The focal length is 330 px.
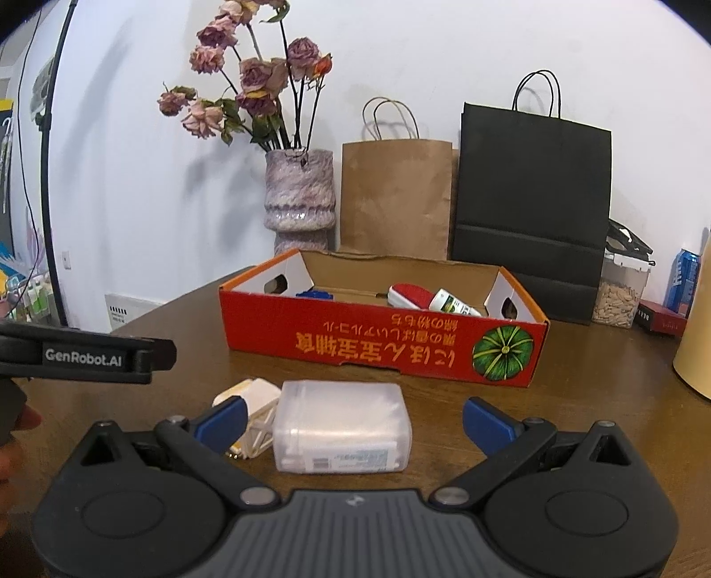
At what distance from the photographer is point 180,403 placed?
255 millimetres

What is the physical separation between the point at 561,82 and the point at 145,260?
116.2 centimetres

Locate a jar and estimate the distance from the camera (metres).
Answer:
(622,289), 0.416 metres

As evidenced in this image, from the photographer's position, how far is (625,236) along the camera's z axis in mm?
380

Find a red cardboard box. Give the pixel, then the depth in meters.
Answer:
(382, 343), 0.303 meters

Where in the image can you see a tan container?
(698, 347)

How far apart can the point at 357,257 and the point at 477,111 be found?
0.998ft

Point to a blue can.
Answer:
(685, 280)

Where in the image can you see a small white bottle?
(453, 303)

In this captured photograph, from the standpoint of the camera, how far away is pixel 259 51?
0.532 m

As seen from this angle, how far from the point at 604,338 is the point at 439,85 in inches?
20.51

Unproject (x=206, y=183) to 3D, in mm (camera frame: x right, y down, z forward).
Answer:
(-371, -339, 706)

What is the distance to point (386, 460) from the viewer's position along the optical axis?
187 mm

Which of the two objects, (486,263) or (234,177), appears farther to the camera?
(234,177)

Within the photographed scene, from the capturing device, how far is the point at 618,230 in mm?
389

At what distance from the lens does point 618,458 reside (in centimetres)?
6.2

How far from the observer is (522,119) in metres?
0.387

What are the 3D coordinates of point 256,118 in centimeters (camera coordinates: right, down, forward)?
(-18.3, -36.8, 49.9)

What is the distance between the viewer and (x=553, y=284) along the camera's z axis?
0.450m

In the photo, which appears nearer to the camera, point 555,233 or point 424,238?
point 555,233

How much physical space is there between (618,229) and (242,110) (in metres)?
0.716

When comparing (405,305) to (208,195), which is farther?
(208,195)
